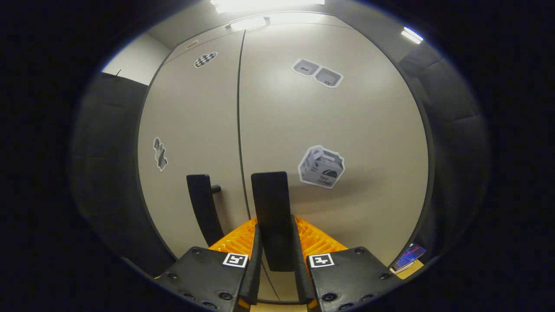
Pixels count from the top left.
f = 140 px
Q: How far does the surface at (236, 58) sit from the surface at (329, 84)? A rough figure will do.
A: 0.15 m.
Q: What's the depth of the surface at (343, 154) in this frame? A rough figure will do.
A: 0.13 m.
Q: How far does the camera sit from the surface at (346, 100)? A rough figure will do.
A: 0.13 m.
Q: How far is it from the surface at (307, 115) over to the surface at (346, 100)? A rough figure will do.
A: 0.05 m.
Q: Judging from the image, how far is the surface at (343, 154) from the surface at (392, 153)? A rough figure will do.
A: 0.07 m.
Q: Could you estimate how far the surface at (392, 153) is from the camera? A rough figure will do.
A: 0.12 m.
